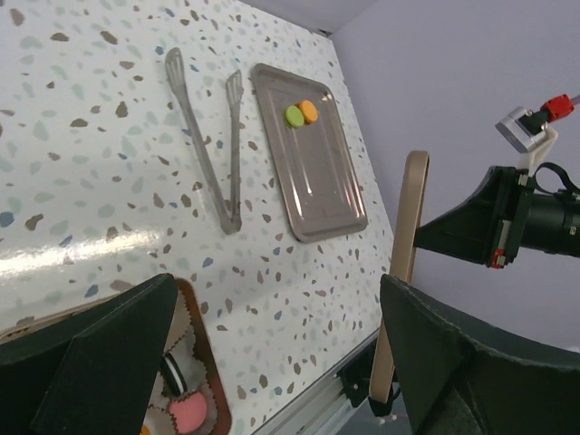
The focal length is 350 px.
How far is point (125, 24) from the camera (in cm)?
47.9
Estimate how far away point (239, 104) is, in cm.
56.2
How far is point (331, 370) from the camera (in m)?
0.602
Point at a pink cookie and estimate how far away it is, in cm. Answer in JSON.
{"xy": [190, 412], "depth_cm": 38.8}
